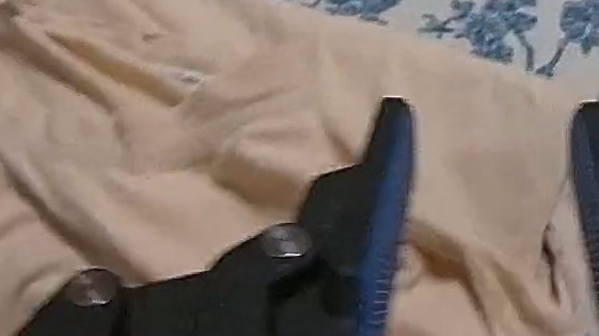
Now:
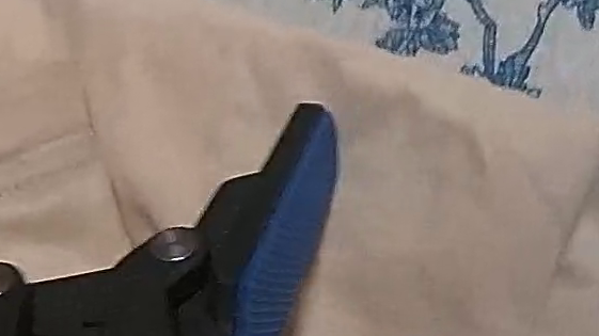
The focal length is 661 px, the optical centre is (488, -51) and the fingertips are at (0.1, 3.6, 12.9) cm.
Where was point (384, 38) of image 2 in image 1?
[473, 53]
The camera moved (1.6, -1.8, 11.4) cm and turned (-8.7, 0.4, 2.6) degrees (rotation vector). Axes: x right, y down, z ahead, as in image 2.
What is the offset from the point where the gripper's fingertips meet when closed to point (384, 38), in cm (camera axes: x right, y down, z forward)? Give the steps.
Same point in image 1: (473, 53)
Lens distortion: small
Without the rotation = (473, 53) rotated by (8.7, -0.4, -2.6) degrees = (471, -48)
Shift in x = 471 − 384 = 87 px
Pixels from centre = 471 − 488 = -17 px
Depth = (focal length × move right − pixels from centre × move ahead) ÷ shift = (661 × 1.6 − (-17) × 11.4) ÷ 87 = (1057.6 − (-193.8)) ÷ 87 = 1251.4 ÷ 87 = 14.4 cm
Right of the camera = (x − centre x) × depth ÷ focal length = (384 − 488) × 14.4 ÷ 661 = -2.3 cm
Down from the camera = (y − centre y) × depth ÷ focal length = (38 − (-51)) × 14.4 ÷ 661 = 1.9 cm
From the fingertips = (right, down, depth) − fingertips = (-2.3, 1.9, 14.4) − (0.1, 3.6, 12.9) = (-2.4, -1.7, 1.5) cm
Between the fingers? no
